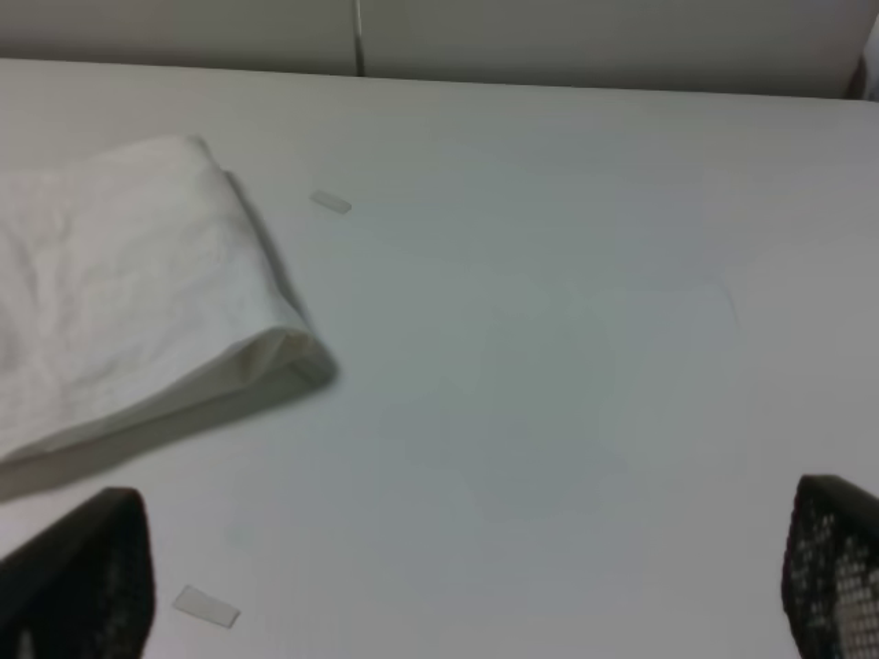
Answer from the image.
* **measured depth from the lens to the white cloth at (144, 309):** 43.1 centimetres
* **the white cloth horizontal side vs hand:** left
